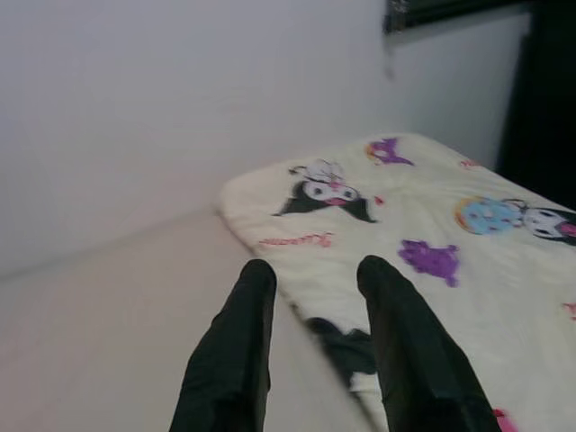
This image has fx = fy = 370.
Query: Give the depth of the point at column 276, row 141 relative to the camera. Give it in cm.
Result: 90.1
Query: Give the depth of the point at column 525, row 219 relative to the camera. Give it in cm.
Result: 71.3
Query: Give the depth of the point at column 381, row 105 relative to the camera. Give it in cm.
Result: 98.9
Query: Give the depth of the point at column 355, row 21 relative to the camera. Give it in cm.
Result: 84.9
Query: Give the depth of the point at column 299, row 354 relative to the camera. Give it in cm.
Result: 55.8
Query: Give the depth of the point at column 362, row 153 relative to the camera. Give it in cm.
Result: 94.4
